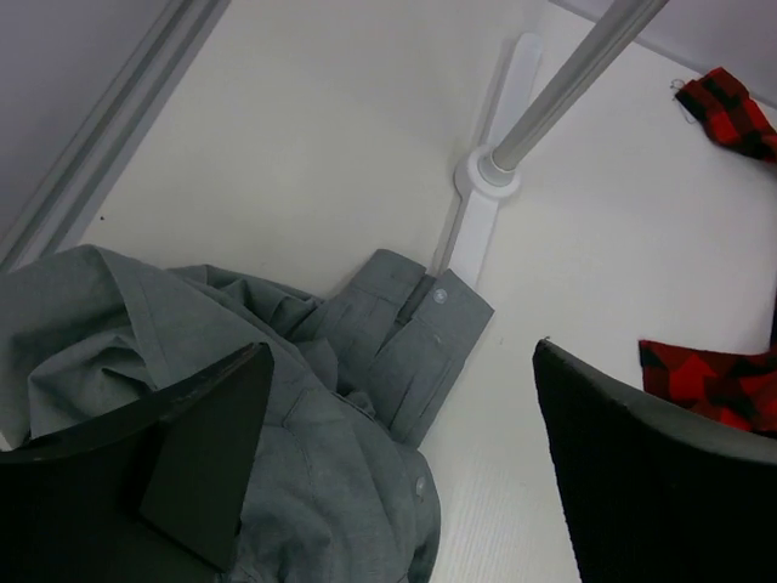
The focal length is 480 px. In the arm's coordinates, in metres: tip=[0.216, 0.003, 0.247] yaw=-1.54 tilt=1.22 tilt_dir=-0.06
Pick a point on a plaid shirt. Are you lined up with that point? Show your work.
Plaid shirt: at (730, 389)
Going straight down, the gripper lands at: (342, 403)
Gap right in the image: about 0.377 m
Gap up in the image: about 0.031 m
Image right, in the arm's axes = (cos(yaw), sin(yaw)) = (cos(-1.54), sin(-1.54)) = (0.031, -1.000)
Image up, in the arm's axes = (-sin(yaw), cos(yaw)) = (1.000, 0.031)
Move = gap right * image right + gap up * image up = 0.377 * (0.031, -1.000) + 0.031 * (1.000, 0.031) = (0.043, -0.376) m
New position = tip + move = (0.216, 0.003) + (0.043, -0.376) = (0.259, -0.373) m
Distance to move = sqrt(0.043^2 + (-0.376)^2) = 0.378 m
Lined up (within 0.02 m)? 0.378 >= 0.02, so no
